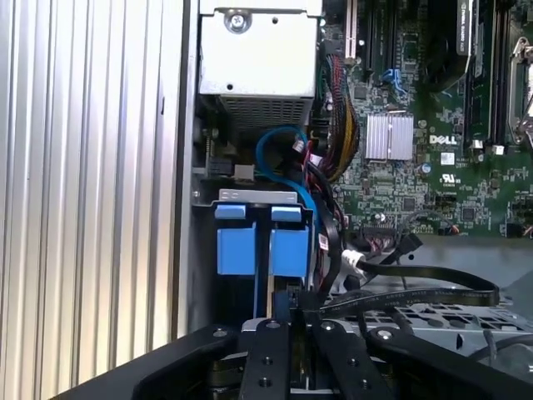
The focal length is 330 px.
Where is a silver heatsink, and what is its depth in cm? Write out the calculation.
Position in the image: (389, 131)
Edges: (366, 136), (412, 137)
Span in pixels = √((412 − 366)² + (137 − 136)²) = 46 px
Physical span ≈ 4.2 cm
Depth = focal length × physical span ÷ span in pixels = 330 × 4.2 ÷ 46 = 30.1 cm
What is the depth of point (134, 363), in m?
0.09
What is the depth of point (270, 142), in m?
0.26
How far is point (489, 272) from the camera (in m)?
0.33
